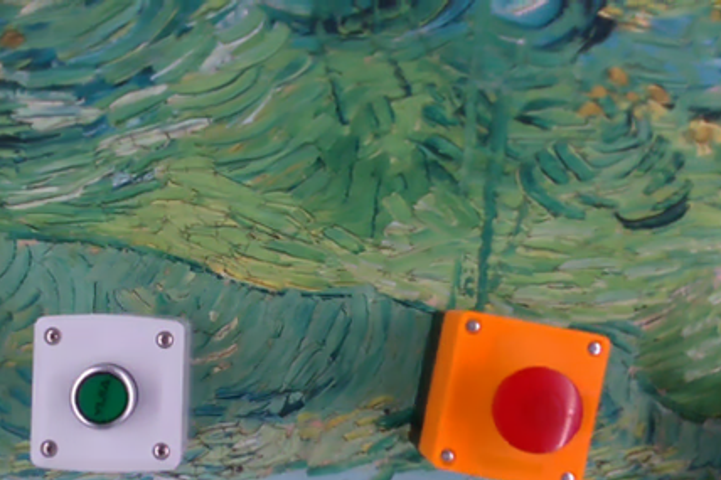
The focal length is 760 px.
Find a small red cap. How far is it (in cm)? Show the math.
Pixel: (539, 398)
Opposite edges: (492, 410), (582, 410)
Size in pixels = 582 − 492 = 90 px
Actual size ≈ 4.0 cm
Depth = focal length × actual size ÷ size in pixels = 760 × 4.0 ÷ 90 = 33.8 cm
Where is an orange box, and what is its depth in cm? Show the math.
Pixel: (506, 421)
Opposite edges: (492, 479), (524, 322)
Size in pixels = √((524 − 492)² + (479 − 322)²) = 160 px
Actual size ≈ 7.7 cm
Depth = focal length × actual size ÷ size in pixels = 760 × 7.7 ÷ 160 = 36.6 cm
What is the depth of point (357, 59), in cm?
42.3
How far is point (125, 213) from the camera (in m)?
0.426
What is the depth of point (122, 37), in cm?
42.2
